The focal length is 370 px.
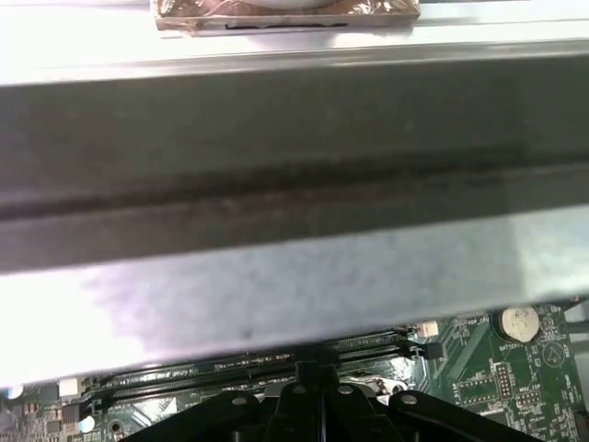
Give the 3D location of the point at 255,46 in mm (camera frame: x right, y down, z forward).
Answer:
(-22, -107, 215)

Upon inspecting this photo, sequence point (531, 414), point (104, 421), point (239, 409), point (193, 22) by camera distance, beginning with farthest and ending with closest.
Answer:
point (193, 22) > point (531, 414) > point (104, 421) > point (239, 409)

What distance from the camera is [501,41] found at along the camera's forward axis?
0.775ft

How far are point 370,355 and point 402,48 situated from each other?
184 millimetres

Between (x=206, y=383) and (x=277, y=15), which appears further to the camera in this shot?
(x=277, y=15)

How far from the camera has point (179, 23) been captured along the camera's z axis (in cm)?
20.8

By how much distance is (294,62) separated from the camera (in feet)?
0.710

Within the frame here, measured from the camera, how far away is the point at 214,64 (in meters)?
0.209

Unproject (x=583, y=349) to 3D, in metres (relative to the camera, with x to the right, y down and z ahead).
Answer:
(0.164, 0.070, 0.204)

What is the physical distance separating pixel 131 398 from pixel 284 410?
97 millimetres

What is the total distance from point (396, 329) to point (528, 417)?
0.083 meters

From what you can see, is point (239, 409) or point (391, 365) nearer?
point (239, 409)

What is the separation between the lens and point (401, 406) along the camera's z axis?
101 millimetres

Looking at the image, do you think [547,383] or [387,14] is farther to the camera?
[387,14]

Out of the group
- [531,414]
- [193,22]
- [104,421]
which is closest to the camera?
[104,421]

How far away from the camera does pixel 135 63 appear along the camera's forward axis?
204 millimetres

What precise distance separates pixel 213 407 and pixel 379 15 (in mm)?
226

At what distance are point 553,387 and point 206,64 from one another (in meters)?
0.253

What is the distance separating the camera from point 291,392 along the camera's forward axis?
0.351 ft

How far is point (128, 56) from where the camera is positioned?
20.4 cm

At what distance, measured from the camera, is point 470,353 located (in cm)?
18.0

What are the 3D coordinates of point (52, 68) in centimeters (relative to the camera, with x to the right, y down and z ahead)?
(-13.0, -8.5, 19.5)

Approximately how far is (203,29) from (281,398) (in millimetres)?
204
